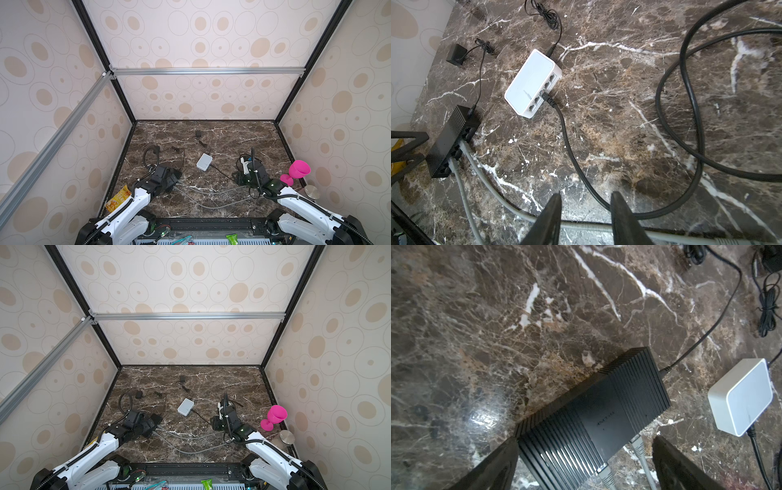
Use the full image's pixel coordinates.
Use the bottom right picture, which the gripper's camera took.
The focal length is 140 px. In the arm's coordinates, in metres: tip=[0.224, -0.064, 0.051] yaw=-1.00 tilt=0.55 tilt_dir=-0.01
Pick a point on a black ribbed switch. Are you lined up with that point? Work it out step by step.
Black ribbed switch: at (602, 411)
Spot straight below the gripper: (576, 434)
Gap right in the picture ≈ 0.024 m
Gap up in the picture ≈ 0.015 m
Picture right, in the arm's axes = (cos(yaw), sin(yaw)) = (cos(-1.00), sin(-1.00)) = (0.540, -0.841)
Picture up, in the arm's axes = (-sin(yaw), cos(yaw)) = (0.841, 0.540)
Move = gap right × picture right + gap up × picture up = 0.024 × (0.540, -0.841) + 0.015 × (0.841, 0.540) = (0.026, -0.012) m
New position = tip + move = (0.224, -0.064) + (0.026, -0.012) = (0.250, -0.076) m
Length of the move = √(0.026² + (-0.012)²) = 0.029 m
Lined up (within 0.02 m)? 0.029 ≥ 0.02, so no
